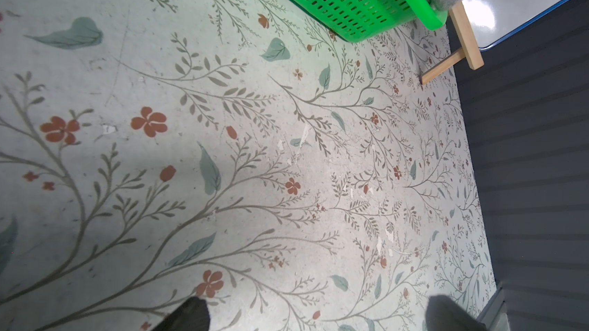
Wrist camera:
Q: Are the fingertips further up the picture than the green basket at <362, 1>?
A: No.
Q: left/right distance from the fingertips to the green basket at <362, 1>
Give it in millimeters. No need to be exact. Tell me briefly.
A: Looks like 44 millimetres right.
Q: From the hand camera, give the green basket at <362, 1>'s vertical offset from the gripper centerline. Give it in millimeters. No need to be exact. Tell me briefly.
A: Move 125 millimetres up.
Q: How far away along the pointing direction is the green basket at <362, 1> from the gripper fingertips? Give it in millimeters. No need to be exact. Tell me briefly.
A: Still 195 millimetres.
